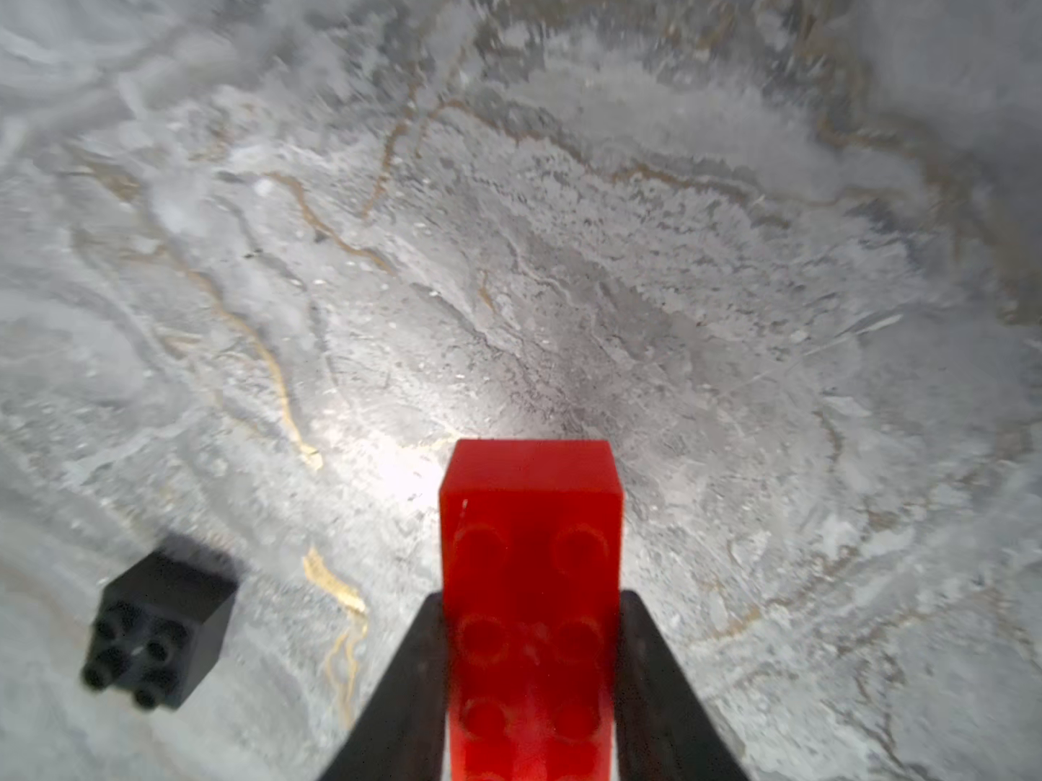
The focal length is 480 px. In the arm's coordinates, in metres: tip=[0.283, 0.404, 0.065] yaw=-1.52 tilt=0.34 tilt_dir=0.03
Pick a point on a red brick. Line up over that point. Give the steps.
Red brick: at (528, 513)
Spot straight below the gripper: (539, 622)
Error right in the image ≈ -0.002 m
Error up in the image ≈ 0.026 m
Image right, in the arm's axes = (cos(yaw), sin(yaw)) = (cos(-1.52), sin(-1.52)) = (0.051, -0.999)
Image up, in the arm's axes = (-sin(yaw), cos(yaw)) = (0.999, 0.051)
Move = error right × image right + error up × image up = -0.002 × (0.051, -0.999) + 0.026 × (0.999, 0.051) = (0.026, 0.003) m
New position = tip + move = (0.283, 0.404) + (0.026, 0.003) = (0.309, 0.407) m
Distance to move = √(0.026² + 0.003²) = 0.026 m
Lined up already (within 0.02 m)? 0.026 ≥ 0.02, so no
